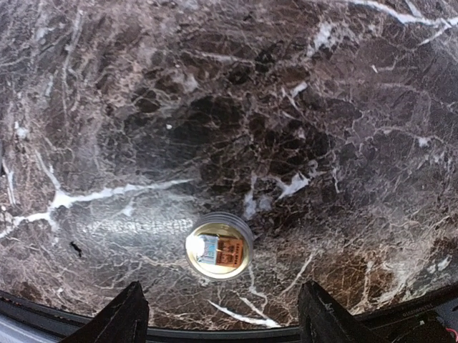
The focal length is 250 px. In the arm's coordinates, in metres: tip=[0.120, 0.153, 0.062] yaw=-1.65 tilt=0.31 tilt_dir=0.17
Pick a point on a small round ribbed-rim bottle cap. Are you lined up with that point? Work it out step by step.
Small round ribbed-rim bottle cap: at (220, 254)
Spot straight below the gripper: (228, 255)
Error right in the image ~ -0.004 m
Error up in the image ~ 0.001 m
Image right, in the arm's axes = (cos(yaw), sin(yaw)) = (cos(-1.65), sin(-1.65)) = (-0.079, -0.997)
Image up, in the arm's axes = (-sin(yaw), cos(yaw)) = (0.997, -0.079)
Move = error right * image right + error up * image up = -0.004 * (-0.079, -0.997) + 0.001 * (0.997, -0.079) = (0.001, 0.004) m
New position = tip + move = (0.120, 0.153) + (0.001, 0.004) = (0.121, 0.157) m
Distance to move = sqrt(0.001**2 + 0.004**2) = 0.004 m
Lined up (within 0.02 m)? 0.004 < 0.02, so yes
